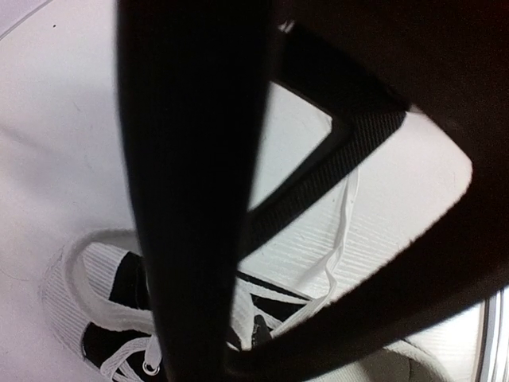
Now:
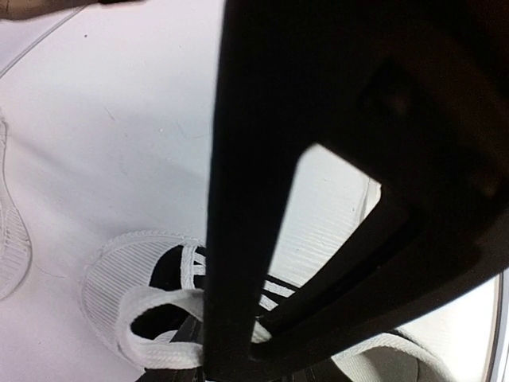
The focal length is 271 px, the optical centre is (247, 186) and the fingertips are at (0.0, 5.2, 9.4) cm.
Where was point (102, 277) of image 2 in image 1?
[63, 280]
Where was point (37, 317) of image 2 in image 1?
[2, 324]
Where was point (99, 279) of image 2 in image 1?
[59, 282]
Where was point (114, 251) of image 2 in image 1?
[75, 251]
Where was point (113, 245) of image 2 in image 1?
[74, 245]
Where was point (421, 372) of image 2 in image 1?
[414, 371]
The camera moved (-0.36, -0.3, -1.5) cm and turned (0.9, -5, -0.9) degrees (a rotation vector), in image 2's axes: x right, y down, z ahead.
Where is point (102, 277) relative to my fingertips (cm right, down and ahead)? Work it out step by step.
In image 1: (63, 280)
Lens distortion: too large to triangulate
Estimated depth ≈ 13.9 cm
Right of the camera ≈ -8.6 cm
Down from the camera ≈ 5.4 cm
From the fingertips = (right, down, depth) - fingertips = (-8.6, 5.4, 13.9) - (0.0, 5.2, 9.4) = (-8.6, 0.2, 4.5) cm
Between the fingers? no
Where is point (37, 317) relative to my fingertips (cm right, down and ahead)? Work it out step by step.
In image 1: (2, 324)
Lens distortion: too large to triangulate
Estimated depth ≈ 14.9 cm
Right of the camera ≈ -16.3 cm
Down from the camera ≈ 10.1 cm
From the fingertips = (right, down, depth) - fingertips = (-16.3, 10.1, 14.9) - (0.0, 5.2, 9.4) = (-16.3, 4.9, 5.5) cm
Between the fingers? no
